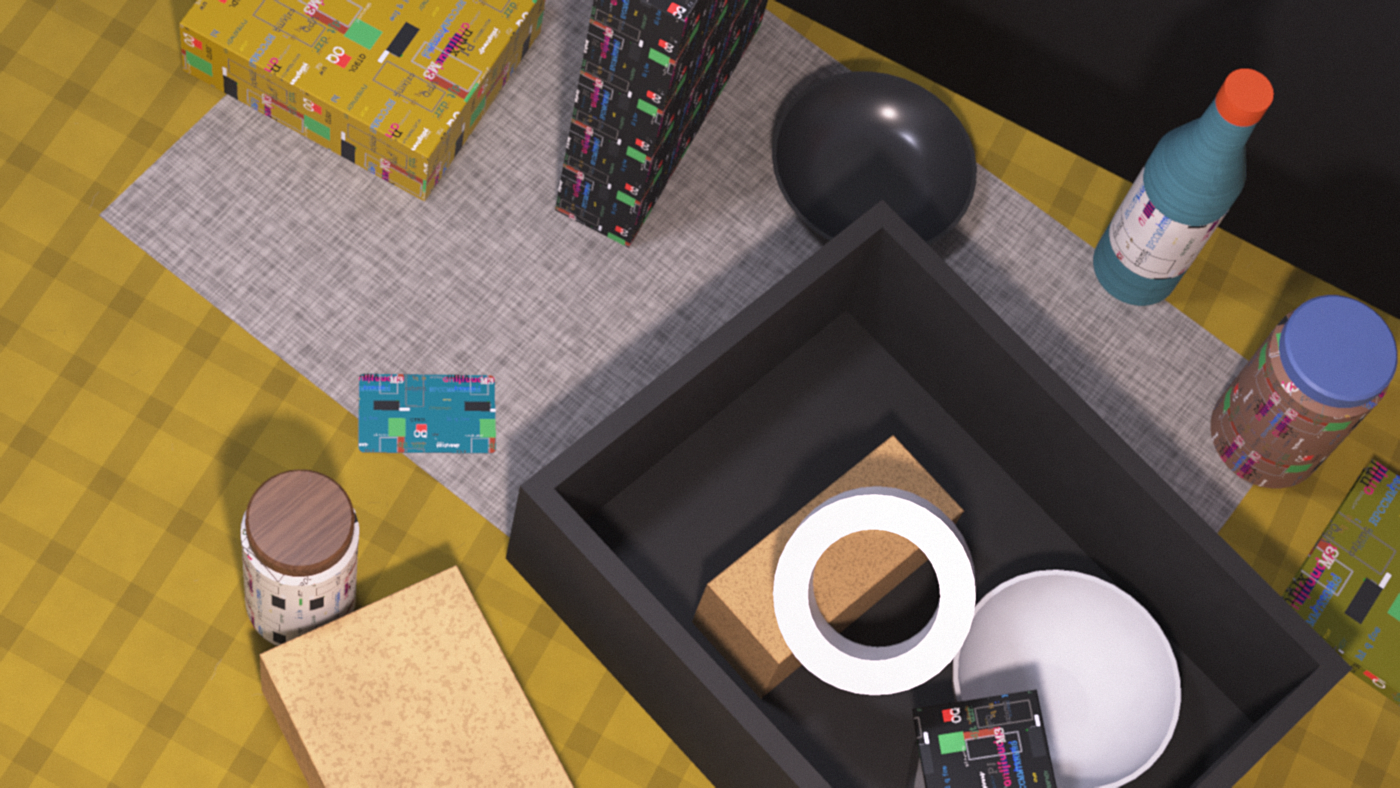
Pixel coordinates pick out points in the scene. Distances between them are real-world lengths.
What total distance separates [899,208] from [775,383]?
0.160 metres

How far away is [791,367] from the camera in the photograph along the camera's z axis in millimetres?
1664

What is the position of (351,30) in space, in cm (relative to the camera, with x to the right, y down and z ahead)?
(-22.6, -23.5, 165.6)

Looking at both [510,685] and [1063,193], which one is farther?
[1063,193]

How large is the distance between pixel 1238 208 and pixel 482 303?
0.812 m

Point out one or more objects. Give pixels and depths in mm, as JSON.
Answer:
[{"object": "bottle", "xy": [1181, 195], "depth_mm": 1595}, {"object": "jar", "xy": [1304, 391], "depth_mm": 1562}]

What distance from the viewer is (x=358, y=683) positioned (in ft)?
4.822

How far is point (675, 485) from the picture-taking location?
1.618 metres

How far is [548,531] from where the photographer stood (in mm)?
1489

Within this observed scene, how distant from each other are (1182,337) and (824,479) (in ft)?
0.899

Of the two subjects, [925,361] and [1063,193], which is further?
[1063,193]

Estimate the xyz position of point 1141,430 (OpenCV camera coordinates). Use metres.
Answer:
(0.291, 0.024, 1.684)

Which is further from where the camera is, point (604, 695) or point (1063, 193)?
point (1063, 193)

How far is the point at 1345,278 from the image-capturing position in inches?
86.66

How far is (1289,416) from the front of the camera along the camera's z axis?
158.6 centimetres

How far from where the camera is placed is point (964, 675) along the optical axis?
61.64 inches

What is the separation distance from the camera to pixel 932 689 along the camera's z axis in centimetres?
158.6

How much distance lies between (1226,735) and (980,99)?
795 millimetres
